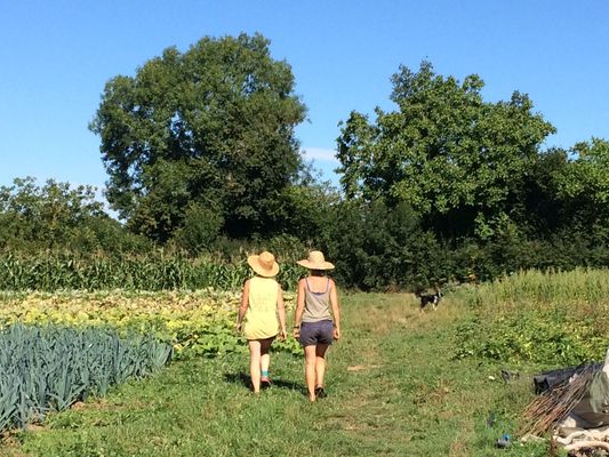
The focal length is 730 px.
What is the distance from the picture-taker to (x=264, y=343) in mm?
9281

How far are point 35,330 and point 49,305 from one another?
34.4 ft

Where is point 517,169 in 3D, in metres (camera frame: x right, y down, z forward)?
(11.31, -3.13, 38.48)

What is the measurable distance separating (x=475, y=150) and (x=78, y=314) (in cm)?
2758

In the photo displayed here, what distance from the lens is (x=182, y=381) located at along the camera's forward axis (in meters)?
9.64

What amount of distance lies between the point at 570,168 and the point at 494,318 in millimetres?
24357

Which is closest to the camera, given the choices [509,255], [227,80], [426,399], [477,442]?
[477,442]

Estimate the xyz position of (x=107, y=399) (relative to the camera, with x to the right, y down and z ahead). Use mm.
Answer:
(-2271, 1974, 8422)

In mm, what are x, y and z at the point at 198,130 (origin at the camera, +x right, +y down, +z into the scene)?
(-7555, -6949, 51731)

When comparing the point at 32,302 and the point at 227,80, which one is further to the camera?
the point at 227,80

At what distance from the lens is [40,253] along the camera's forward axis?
28469mm

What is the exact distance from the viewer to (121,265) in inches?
1100

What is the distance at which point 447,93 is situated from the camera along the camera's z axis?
40.8 metres

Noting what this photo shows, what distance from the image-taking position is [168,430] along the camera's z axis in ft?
22.8

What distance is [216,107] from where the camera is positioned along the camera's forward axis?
176ft

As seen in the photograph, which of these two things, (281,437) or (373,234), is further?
(373,234)

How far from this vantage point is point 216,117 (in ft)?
173

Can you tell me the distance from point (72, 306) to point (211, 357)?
792cm

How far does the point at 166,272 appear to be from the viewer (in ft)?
91.9

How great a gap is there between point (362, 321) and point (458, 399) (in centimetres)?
901

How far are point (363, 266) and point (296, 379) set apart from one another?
18.7 m

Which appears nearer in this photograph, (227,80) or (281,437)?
(281,437)

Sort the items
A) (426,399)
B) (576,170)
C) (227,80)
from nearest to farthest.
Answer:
(426,399) → (576,170) → (227,80)
